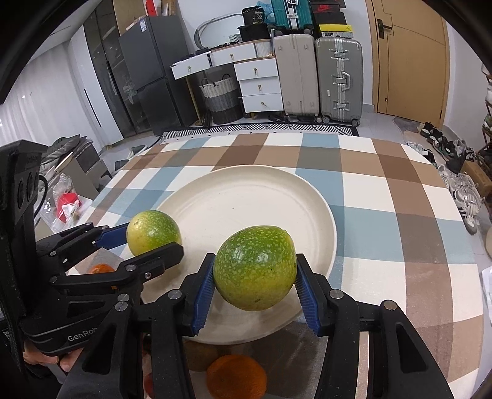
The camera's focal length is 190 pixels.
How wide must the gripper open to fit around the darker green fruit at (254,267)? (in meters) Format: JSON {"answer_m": 0.046}
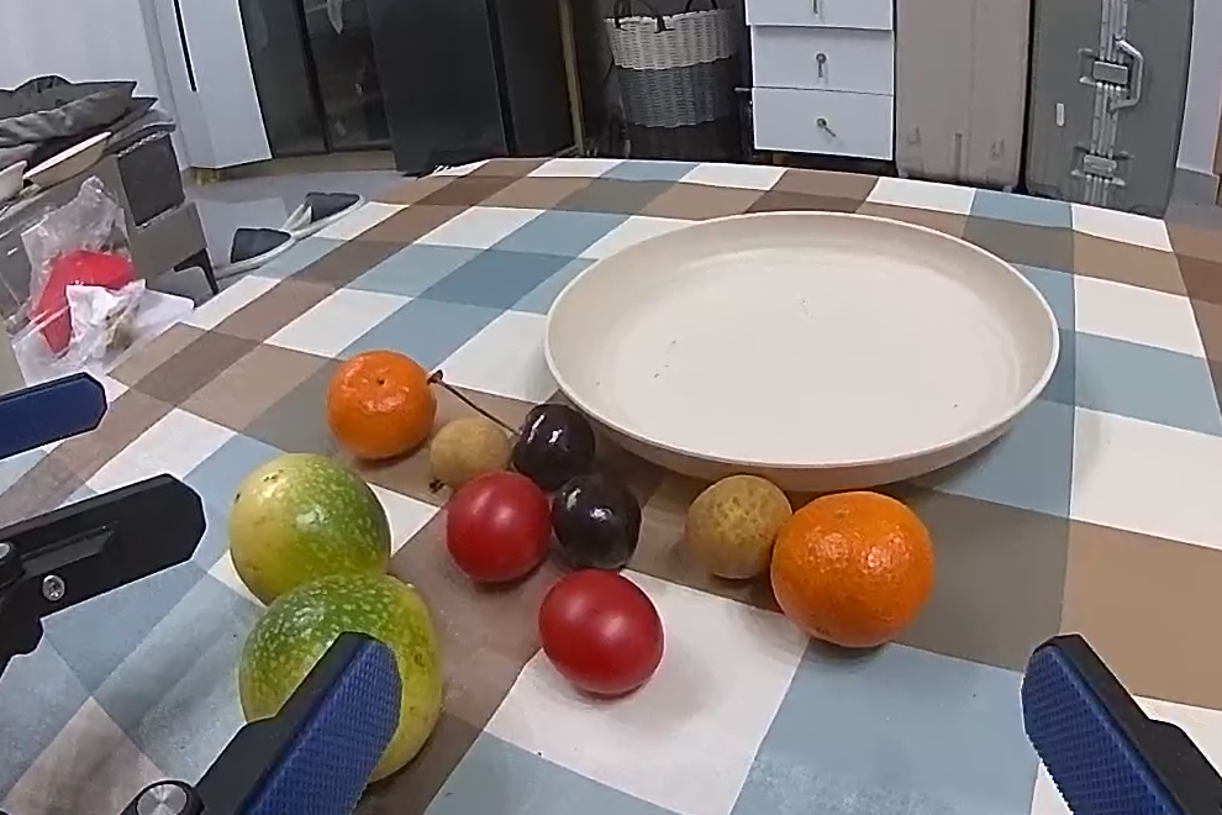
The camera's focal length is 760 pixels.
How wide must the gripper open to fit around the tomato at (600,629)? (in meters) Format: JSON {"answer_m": 0.037}
